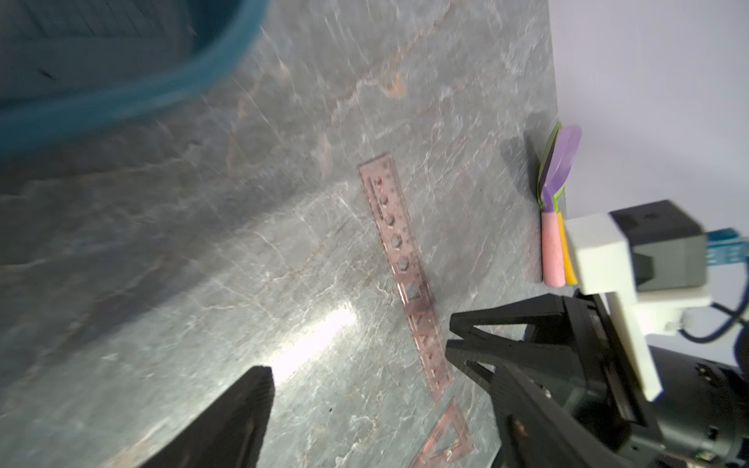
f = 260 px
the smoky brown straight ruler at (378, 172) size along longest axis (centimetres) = 20.7
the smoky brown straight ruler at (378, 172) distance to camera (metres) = 0.185
